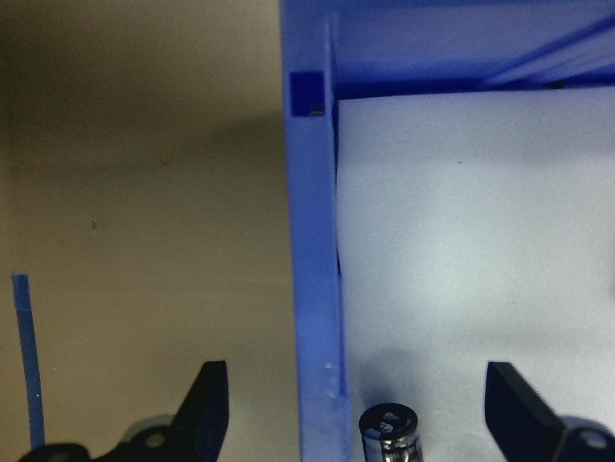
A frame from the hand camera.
viewer distance to the blue wall at (x=312, y=288):
116 mm
battery pixel:
(x=391, y=429)
measured depth of point (x=190, y=121):
245 mm
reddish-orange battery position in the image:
not found
closest to lens, point (x=278, y=346) or point (x=302, y=160):
point (x=302, y=160)
